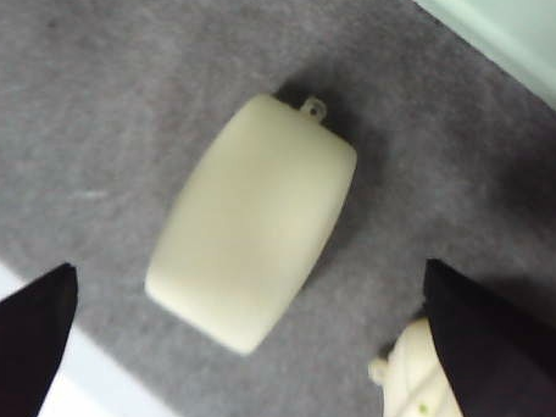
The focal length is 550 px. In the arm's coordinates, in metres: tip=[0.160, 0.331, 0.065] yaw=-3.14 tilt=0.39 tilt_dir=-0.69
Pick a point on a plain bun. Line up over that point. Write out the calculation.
Plain bun: pixel (253, 224)
Where the gripper would land: (259, 274)
Error right in the picture ≈ -0.002 m
Error up in the picture ≈ 0.012 m
Picture right, in the arm's axes = (cos(yaw), sin(yaw)) = (cos(-3.14), sin(-3.14)) = (-1.000, -0.002)
Picture up, in the arm's axes = (-sin(yaw), cos(yaw)) = (0.002, -1.000)
Move = error right · picture right + error up · picture up = -0.002 · (-1.000, -0.002) + 0.012 · (0.002, -1.000) = (0.002, -0.012) m
New position = tip + move = (0.160, 0.331) + (0.002, -0.012) = (0.162, 0.319) m
Length of the move = √(0.002² + (-0.012)²) = 0.012 m
Already lined up (within 0.02 m)? 0.012 < 0.02, so yes
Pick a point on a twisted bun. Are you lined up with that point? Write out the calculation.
Twisted bun: pixel (413, 394)
Where the gripper would land: (259, 274)
Error right in the picture ≈ 0.036 m
Error up in the picture ≈ -0.035 m
Picture right, in the arm's axes = (cos(yaw), sin(yaw)) = (cos(-3.14), sin(-3.14)) = (-1.000, -0.002)
Picture up, in the arm's axes = (-sin(yaw), cos(yaw)) = (0.002, -1.000)
Move = error right · picture right + error up · picture up = 0.036 · (-1.000, -0.002) + (-0.035) · (0.002, -1.000) = (-0.036, 0.035) m
New position = tip + move = (0.160, 0.331) + (-0.036, 0.035) = (0.124, 0.366) m
Length of the move = √((-0.036)² + 0.035²) = 0.050 m
Lined up (within 0.02 m)? 0.050 ≥ 0.02, so no
